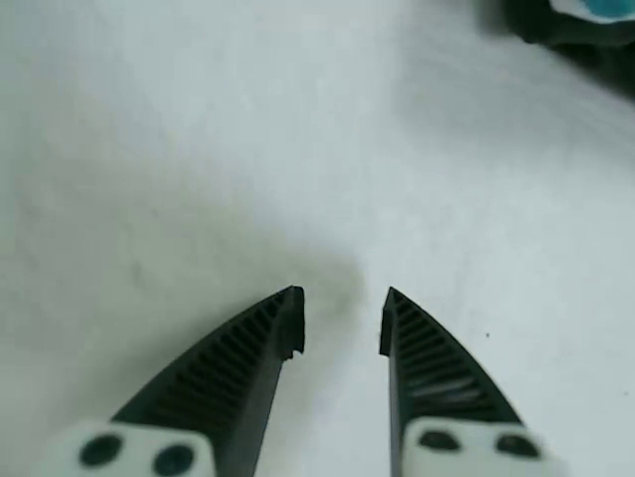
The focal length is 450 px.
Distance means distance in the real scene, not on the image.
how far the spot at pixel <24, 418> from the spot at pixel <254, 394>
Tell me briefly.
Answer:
Roughly 6.9 cm.
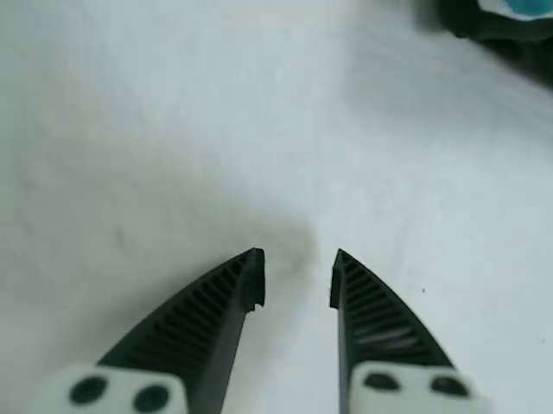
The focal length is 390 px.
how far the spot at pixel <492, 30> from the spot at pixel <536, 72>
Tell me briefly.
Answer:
Roughly 5.0 cm.
